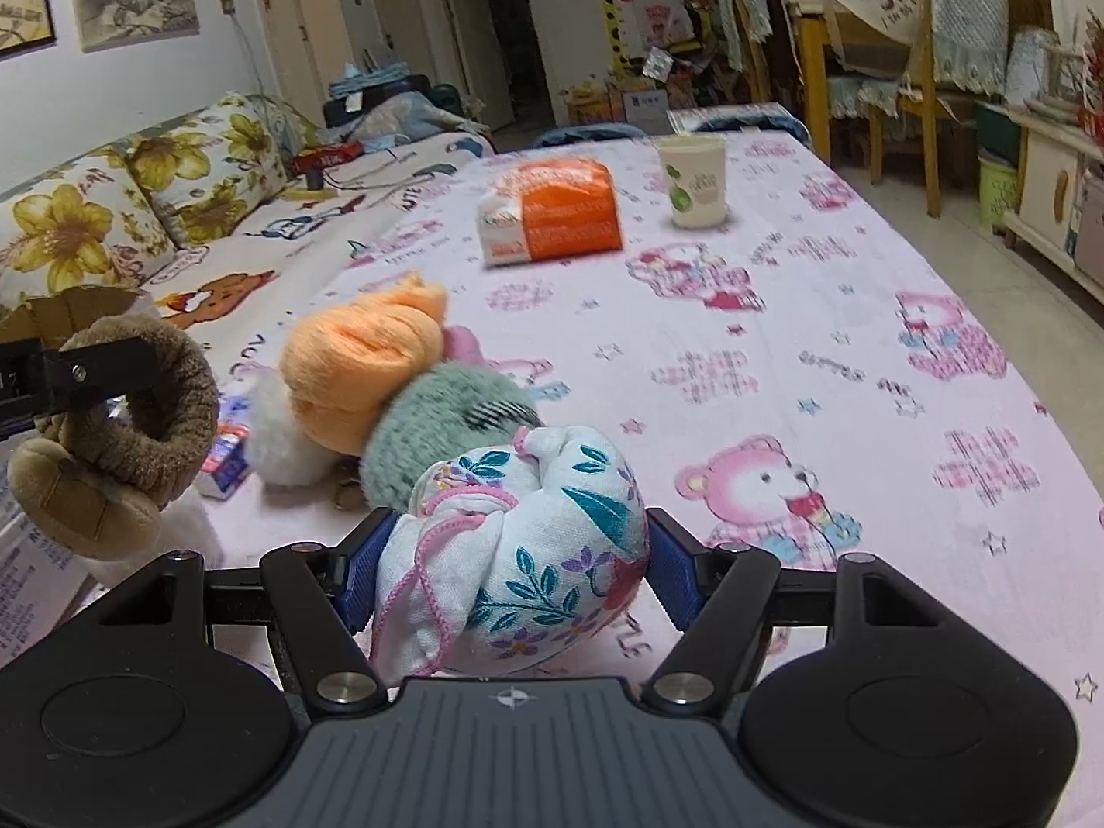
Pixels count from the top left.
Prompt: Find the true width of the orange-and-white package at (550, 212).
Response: Close to 10.9 cm.

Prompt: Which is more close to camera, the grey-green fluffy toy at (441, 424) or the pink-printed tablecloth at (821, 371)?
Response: The closer one is the grey-green fluffy toy.

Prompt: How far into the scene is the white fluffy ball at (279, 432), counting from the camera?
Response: Maybe 24.6 cm.

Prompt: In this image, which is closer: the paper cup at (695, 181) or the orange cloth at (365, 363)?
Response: The orange cloth is the nearer one.

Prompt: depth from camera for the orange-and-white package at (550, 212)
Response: It's roughly 43.1 cm from the lens.

